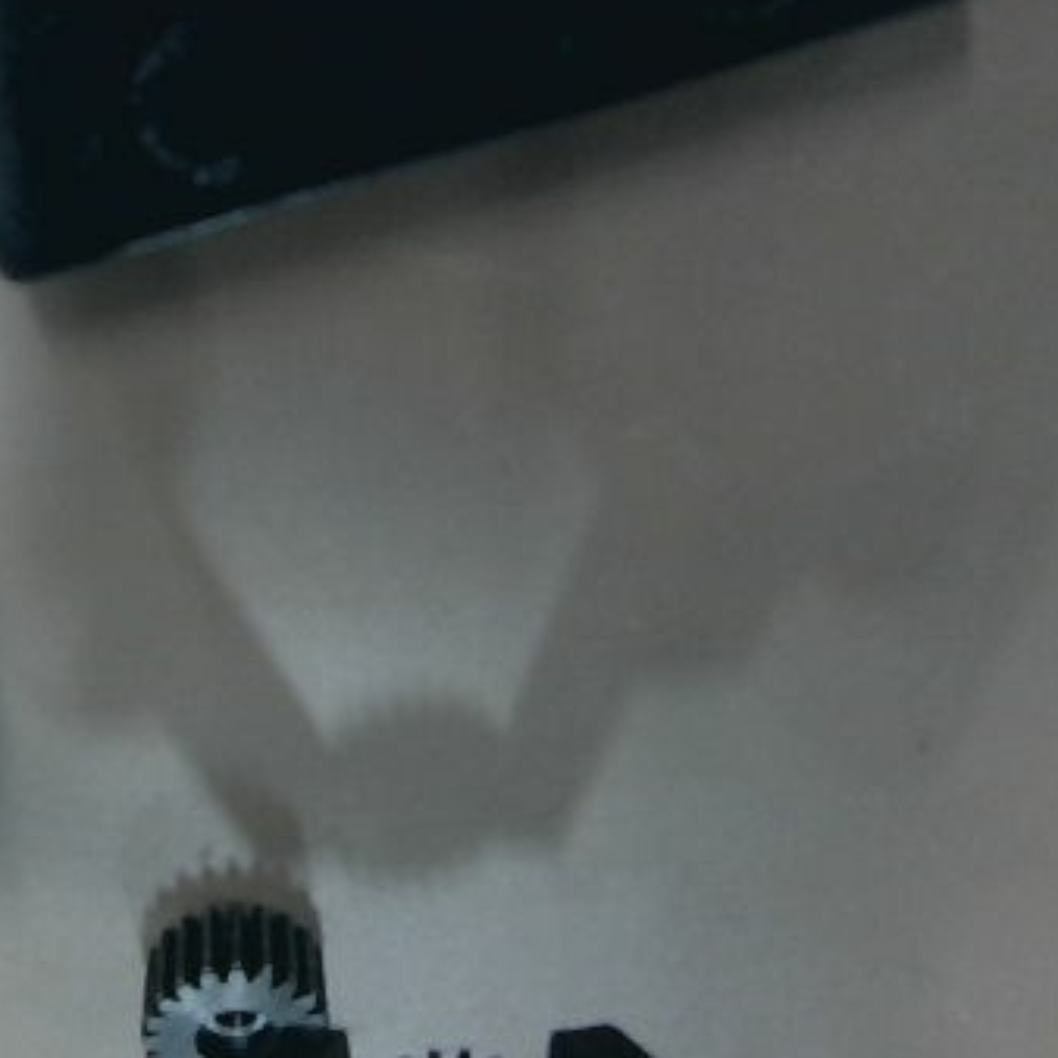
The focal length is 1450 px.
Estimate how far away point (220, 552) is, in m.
0.149
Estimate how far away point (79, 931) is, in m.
0.170
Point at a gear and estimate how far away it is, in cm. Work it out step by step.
Pixel: (236, 975)
Edge pixels: (145, 1046), (307, 934)
Apparent span = sqrt((307 - 145)^2 + (1046 - 934)^2) = 197 px
True span: about 2.2 cm
Depth = focal length * true span / apparent span = 1450 * 2.2 / 197 = 16.2 cm
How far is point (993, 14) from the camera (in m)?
0.130
